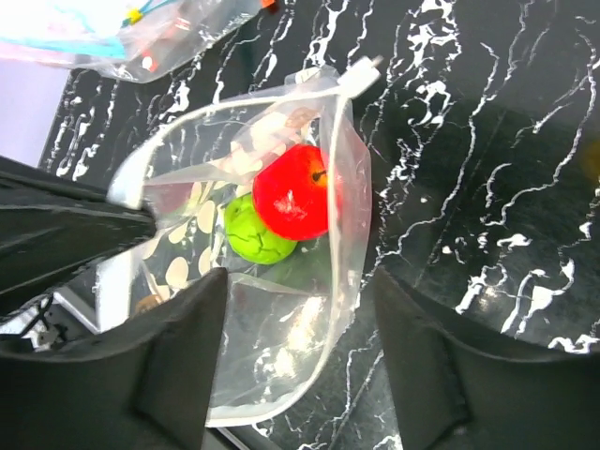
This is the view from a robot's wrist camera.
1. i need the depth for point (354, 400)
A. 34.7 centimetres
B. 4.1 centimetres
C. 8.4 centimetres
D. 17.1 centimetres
A
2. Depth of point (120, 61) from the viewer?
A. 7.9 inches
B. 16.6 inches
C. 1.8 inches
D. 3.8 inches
B
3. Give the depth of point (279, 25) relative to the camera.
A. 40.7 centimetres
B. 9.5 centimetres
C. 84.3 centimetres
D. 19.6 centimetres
A
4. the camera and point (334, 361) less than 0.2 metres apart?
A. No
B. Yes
A
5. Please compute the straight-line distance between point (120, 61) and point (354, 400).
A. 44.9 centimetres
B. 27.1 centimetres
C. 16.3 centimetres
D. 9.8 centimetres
A
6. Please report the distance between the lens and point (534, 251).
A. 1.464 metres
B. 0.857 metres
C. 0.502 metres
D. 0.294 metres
D
